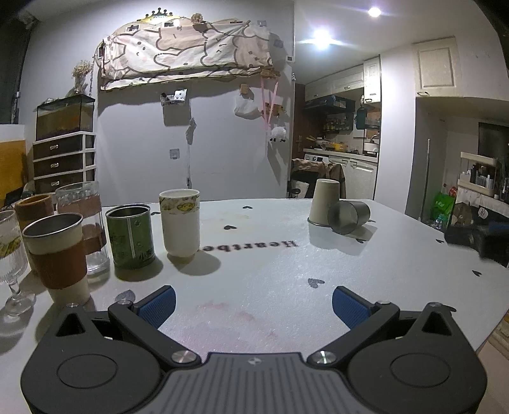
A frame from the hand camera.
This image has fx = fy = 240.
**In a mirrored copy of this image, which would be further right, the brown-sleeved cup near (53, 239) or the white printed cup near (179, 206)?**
the brown-sleeved cup

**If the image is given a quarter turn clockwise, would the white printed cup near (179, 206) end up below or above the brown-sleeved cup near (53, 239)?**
below

